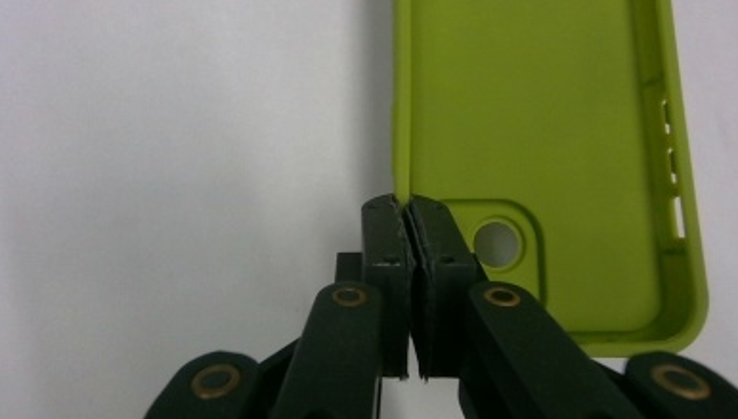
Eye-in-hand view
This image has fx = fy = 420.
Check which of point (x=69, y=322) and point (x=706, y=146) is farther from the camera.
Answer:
point (x=706, y=146)
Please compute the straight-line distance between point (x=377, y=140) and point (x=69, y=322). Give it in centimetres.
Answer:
10.0
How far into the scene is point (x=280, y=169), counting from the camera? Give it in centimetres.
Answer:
12.6
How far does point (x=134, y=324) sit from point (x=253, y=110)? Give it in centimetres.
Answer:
6.9
